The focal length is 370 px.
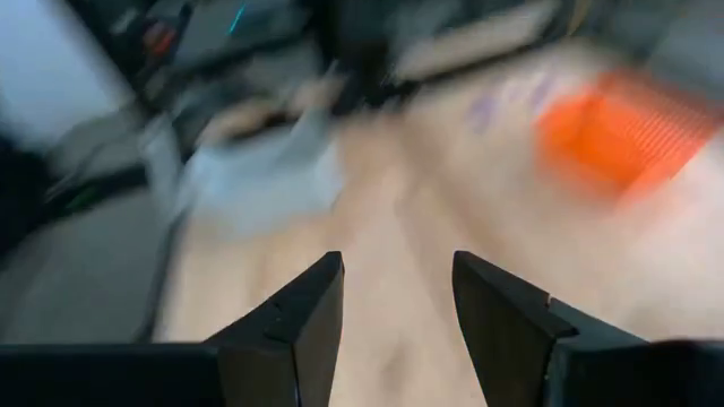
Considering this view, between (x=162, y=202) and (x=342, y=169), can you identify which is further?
(x=162, y=202)

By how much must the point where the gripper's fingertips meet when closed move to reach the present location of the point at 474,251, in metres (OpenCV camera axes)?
(0.107, 0.035, 0.298)

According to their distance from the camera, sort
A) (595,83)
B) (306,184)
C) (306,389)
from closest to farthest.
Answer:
(306,389) < (306,184) < (595,83)

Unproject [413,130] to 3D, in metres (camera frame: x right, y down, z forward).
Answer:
(0.073, -0.119, 0.599)

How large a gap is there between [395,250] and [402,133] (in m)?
0.240

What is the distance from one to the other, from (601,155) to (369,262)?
32.6cm

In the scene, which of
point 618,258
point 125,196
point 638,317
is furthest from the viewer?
point 125,196

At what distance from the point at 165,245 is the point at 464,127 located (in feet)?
1.590

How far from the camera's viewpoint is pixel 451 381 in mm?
317

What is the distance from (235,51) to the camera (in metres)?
0.925

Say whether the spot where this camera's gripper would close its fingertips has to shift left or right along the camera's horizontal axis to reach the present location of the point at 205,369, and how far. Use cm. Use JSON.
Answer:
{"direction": "left", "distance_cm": 2.6}

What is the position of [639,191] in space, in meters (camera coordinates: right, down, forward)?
(0.302, -0.013, 0.404)

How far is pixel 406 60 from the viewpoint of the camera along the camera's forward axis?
0.770m

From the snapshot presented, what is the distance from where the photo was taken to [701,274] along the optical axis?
334 millimetres

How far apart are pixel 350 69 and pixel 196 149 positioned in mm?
304

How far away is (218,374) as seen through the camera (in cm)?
3.4

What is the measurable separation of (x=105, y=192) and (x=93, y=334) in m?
0.303

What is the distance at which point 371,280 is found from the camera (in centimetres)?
41.0

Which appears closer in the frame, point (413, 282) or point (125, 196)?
point (413, 282)

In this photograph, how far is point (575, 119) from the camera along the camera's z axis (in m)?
0.491

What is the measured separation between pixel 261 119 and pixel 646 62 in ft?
2.153

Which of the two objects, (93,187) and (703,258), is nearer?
(703,258)

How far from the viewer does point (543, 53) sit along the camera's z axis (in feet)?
2.230

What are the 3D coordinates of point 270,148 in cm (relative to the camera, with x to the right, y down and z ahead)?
(-15.0, -8.4, 56.2)

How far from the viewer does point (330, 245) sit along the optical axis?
0.461 meters

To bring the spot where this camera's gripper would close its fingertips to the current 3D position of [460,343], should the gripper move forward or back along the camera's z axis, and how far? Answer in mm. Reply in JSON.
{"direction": "forward", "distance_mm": 230}

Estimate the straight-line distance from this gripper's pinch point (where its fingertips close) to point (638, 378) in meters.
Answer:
0.070
